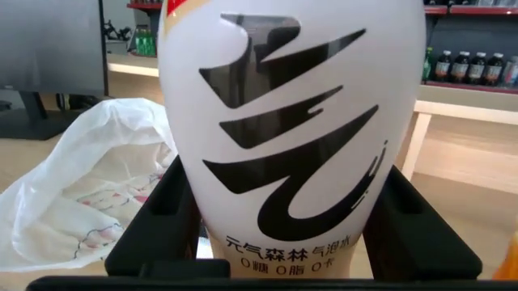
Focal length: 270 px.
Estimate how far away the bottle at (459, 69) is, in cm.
141.8
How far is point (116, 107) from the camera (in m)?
0.532
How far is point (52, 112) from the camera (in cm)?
83.8
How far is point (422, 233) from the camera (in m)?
0.071
